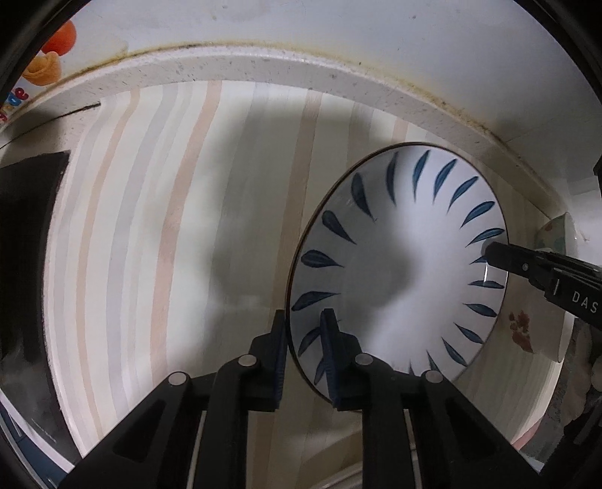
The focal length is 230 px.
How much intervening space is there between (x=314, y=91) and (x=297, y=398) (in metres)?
0.266

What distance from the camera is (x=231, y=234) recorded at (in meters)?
0.159

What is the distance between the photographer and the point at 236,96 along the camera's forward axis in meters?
0.166

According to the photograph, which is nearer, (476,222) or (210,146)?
(476,222)

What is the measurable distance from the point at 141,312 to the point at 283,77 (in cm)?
23.5

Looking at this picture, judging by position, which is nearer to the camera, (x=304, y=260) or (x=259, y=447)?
(x=304, y=260)

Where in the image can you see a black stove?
(23, 256)

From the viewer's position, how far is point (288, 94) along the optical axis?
0.172m

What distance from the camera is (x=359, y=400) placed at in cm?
6.5

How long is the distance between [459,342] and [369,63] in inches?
9.78

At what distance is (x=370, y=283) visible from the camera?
0.483 feet

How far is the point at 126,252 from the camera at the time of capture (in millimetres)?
145

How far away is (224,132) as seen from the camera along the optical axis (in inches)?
6.41

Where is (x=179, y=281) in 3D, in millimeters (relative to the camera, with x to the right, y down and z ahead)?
(-89, 18, 151)

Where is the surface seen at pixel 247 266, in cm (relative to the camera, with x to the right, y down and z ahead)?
(-3.8, 0.7, 15.9)

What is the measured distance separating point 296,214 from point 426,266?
0.340ft

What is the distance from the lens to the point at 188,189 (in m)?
0.156
